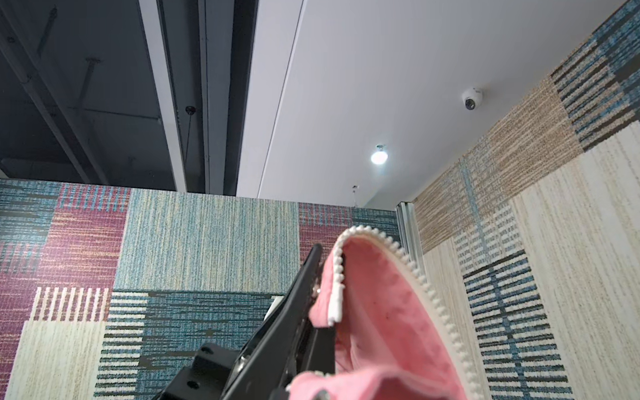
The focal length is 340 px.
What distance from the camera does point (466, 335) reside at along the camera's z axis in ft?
2.267

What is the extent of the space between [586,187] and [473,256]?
0.237 m

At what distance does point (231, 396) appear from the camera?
129mm

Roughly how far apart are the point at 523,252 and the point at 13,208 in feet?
3.222

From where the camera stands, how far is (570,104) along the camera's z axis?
1.698ft

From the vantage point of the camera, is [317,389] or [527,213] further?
[527,213]

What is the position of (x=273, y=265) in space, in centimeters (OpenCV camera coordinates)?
(-11.1, 14.5, 77.2)

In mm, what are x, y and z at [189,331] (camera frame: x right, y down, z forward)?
(-270, 254, 661)

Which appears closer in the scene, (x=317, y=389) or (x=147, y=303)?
(x=317, y=389)

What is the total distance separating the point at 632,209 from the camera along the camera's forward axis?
17.27 inches

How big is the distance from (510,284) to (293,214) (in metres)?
0.473

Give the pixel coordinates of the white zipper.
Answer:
(421, 280)

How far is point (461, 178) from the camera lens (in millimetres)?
727

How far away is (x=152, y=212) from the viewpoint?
0.742 meters

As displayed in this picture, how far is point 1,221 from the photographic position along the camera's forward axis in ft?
2.108

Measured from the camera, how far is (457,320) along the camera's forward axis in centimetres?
71.7

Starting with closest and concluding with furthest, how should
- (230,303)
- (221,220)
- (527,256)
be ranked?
(527,256) → (230,303) → (221,220)

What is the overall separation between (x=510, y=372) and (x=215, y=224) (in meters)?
0.638
